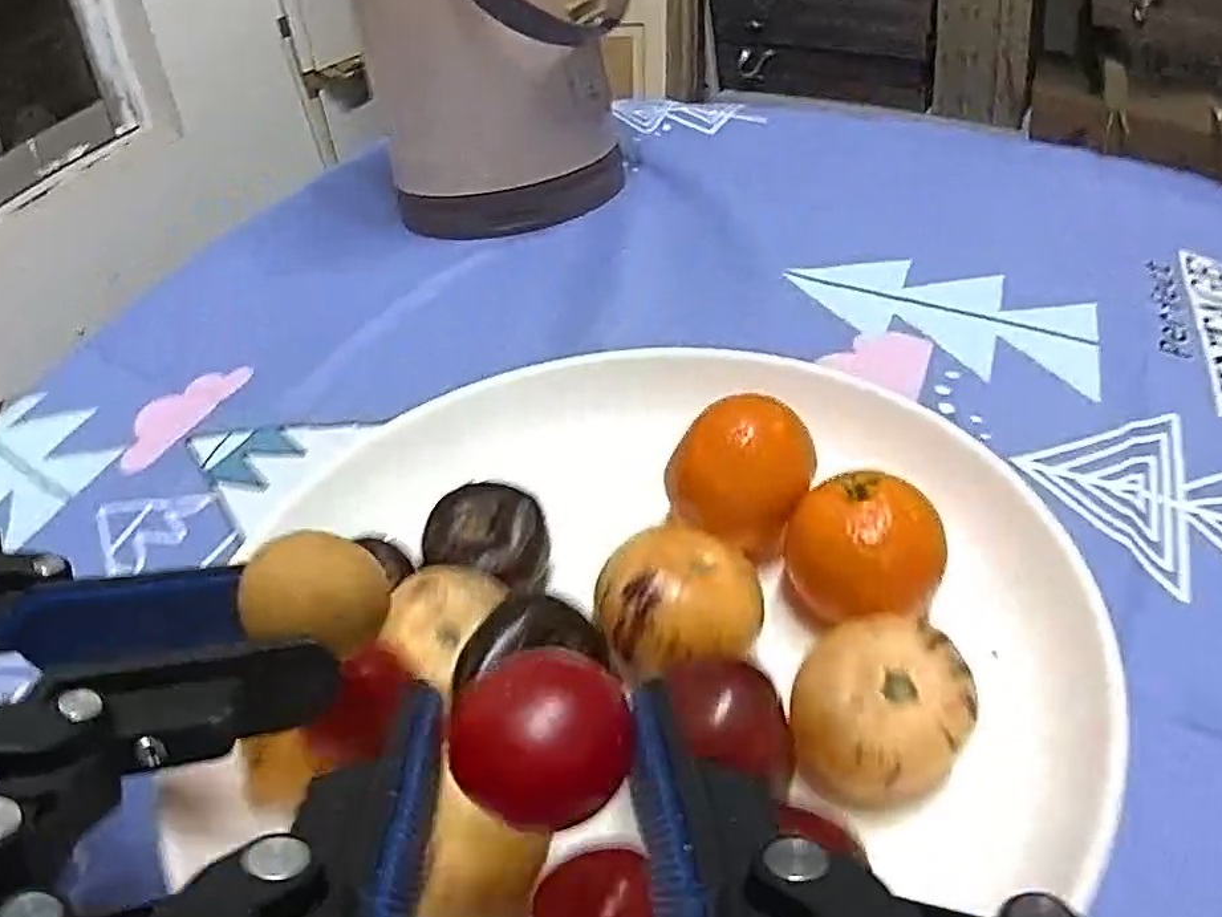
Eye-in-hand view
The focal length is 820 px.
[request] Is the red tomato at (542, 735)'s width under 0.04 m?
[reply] yes
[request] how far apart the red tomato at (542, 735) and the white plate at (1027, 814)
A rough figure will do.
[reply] 0.14 m
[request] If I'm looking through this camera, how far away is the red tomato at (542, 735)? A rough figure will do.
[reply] 0.11 m
